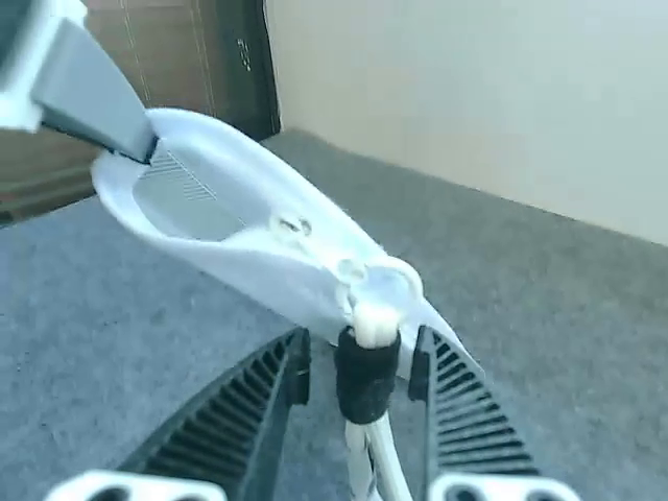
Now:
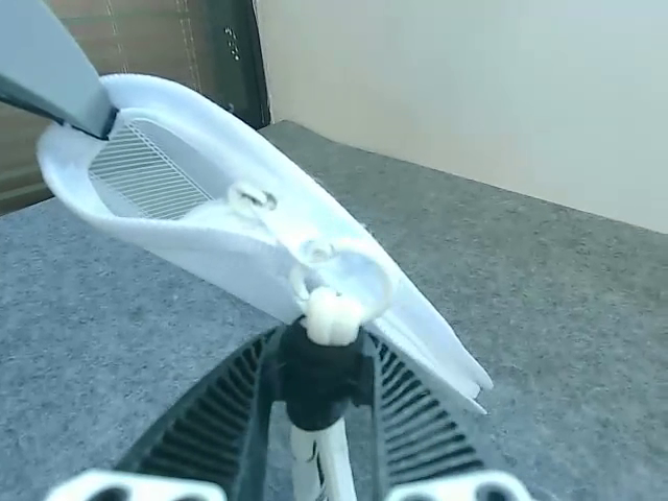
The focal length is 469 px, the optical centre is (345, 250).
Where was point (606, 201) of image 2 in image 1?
[605, 212]
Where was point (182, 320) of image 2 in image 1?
[201, 324]
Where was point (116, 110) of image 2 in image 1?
[157, 138]
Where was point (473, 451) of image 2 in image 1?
on the gripper
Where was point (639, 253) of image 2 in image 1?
[635, 262]
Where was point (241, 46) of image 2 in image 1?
[253, 57]
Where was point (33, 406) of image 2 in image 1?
[65, 403]
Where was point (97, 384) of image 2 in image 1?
[124, 383]
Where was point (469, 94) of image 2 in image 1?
[473, 108]
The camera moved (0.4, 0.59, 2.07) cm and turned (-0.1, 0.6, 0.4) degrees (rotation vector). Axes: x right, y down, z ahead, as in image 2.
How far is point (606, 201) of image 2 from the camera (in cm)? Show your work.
Match in image 1: (605, 212)
Lens distortion: small
Corrected for the turn = (605, 212) rotated by (0.1, -0.6, -0.4) degrees = (598, 210)
Disparity in y = 210 - 201 = 9 px, too small to triangulate
Estimated depth ≈ 42.8 cm
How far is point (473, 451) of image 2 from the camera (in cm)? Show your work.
Match in image 1: it moves with the camera, so can't triangulate
Estimated depth ≈ 8.4 cm
